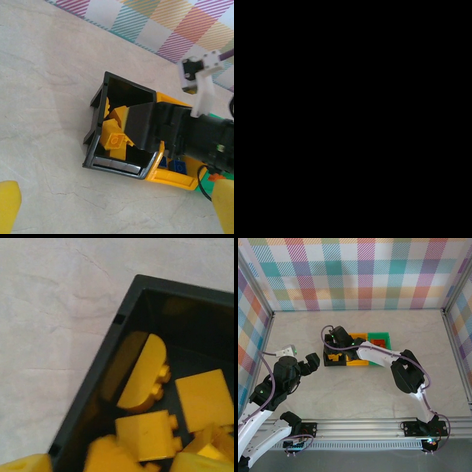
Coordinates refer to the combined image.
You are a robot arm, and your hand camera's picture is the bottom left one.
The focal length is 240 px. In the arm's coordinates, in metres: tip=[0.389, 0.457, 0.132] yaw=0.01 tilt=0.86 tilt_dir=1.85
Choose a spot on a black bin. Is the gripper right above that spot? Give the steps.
Black bin: at (206, 293)
Going straight down, the gripper lands at: (145, 465)
Gap right in the image ≈ 0.051 m
Gap up in the image ≈ 0.093 m
Image right, in the arm's axes = (cos(yaw), sin(yaw)) = (cos(0.01), sin(0.01)) = (1.000, 0.010)
Image up, in the arm's axes = (-sin(yaw), cos(yaw)) = (-0.010, 1.000)
Move = gap right × image right + gap up × image up = 0.051 × (1.000, 0.010) + 0.093 × (-0.010, 1.000) = (0.050, 0.094) m
Goal = tip + move = (0.389, 0.457) + (0.050, 0.094) = (0.439, 0.551) m
Distance to move = √(0.050² + 0.094²) = 0.106 m
Lined up (within 0.02 m)? 0.106 ≥ 0.02, so no
